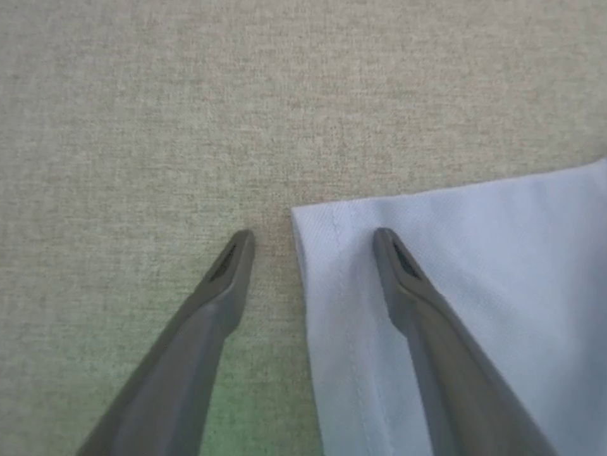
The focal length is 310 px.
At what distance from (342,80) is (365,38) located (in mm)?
21

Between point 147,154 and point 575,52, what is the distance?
169mm

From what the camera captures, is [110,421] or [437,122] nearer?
[110,421]

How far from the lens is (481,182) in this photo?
0.105m

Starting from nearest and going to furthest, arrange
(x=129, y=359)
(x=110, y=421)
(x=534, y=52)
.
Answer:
1. (x=110, y=421)
2. (x=129, y=359)
3. (x=534, y=52)

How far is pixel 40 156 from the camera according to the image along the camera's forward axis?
10.4 centimetres

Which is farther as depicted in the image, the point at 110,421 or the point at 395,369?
the point at 395,369

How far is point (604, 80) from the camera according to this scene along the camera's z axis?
11.3cm

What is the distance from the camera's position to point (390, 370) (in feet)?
0.328

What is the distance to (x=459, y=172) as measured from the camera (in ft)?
0.346

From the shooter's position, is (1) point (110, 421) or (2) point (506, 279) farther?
(2) point (506, 279)

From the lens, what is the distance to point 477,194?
107 millimetres

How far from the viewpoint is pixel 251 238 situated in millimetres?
98

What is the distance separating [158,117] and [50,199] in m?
0.045

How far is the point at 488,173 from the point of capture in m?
0.105

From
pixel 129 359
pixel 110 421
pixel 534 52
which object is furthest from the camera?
pixel 534 52

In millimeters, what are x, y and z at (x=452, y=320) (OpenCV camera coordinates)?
(36, 22, 74)

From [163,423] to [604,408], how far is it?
138 mm

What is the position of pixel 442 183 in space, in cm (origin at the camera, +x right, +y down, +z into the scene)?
(4.8, -1.5, 10.6)

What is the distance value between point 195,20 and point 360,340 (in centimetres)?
13.2

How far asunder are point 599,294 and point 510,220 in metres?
0.041

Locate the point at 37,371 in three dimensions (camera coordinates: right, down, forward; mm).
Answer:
(-82, 44, 93)

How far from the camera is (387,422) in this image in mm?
97
